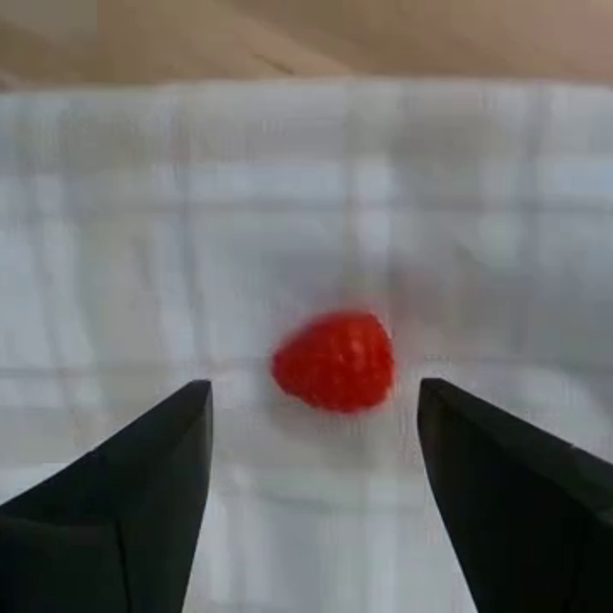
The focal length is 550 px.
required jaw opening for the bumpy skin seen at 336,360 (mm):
28
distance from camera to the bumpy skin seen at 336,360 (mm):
122
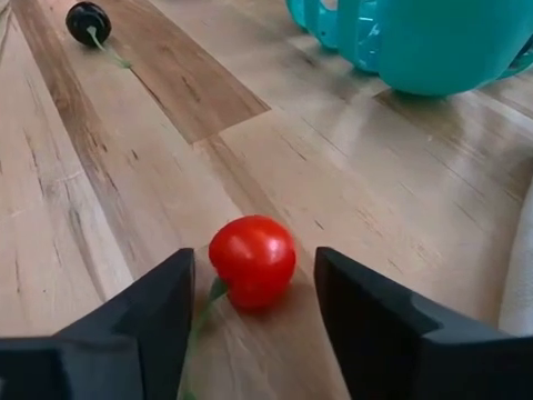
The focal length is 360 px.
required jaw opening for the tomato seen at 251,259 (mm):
22
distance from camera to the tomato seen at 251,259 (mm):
97
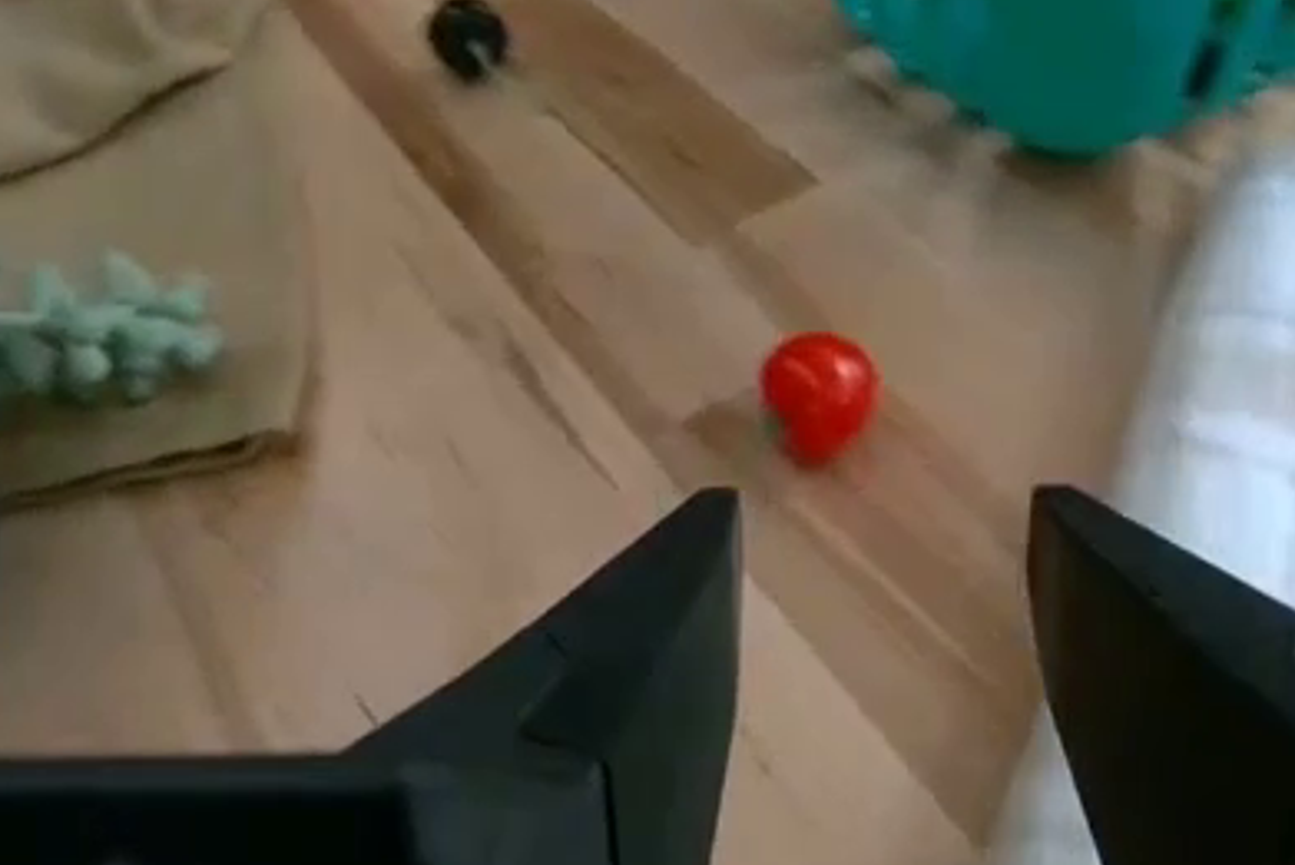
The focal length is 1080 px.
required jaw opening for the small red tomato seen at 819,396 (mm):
24
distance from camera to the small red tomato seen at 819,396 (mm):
220
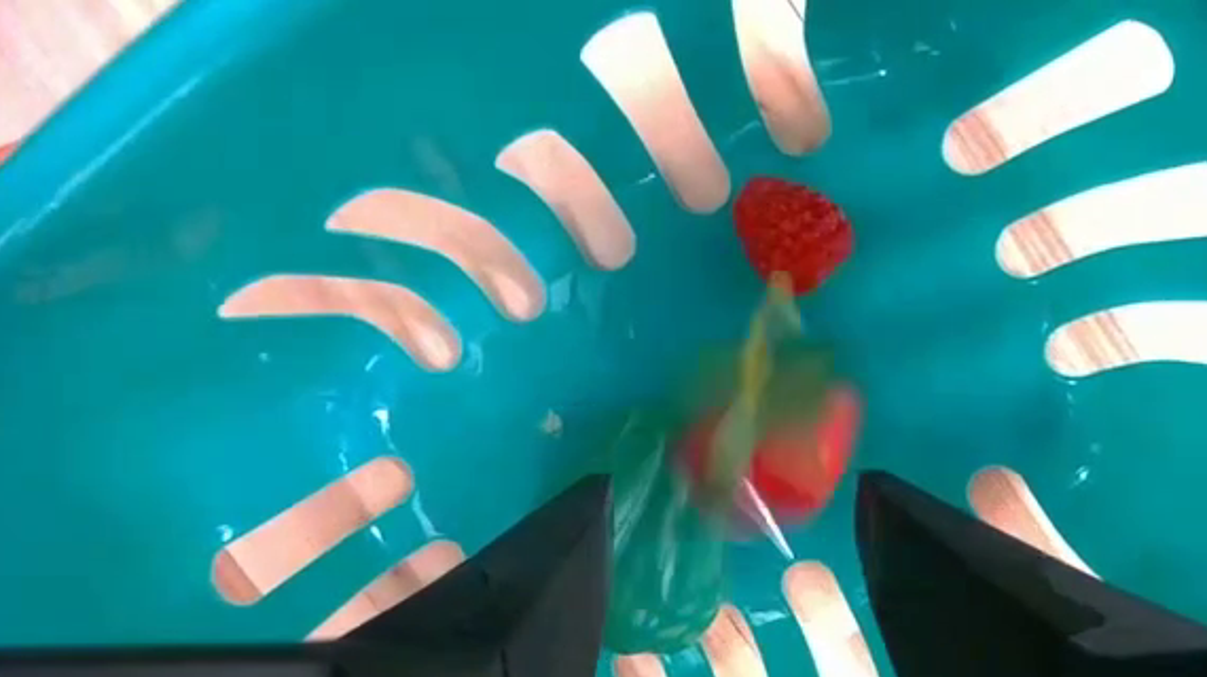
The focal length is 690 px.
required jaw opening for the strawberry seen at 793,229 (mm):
28
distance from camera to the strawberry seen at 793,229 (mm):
153
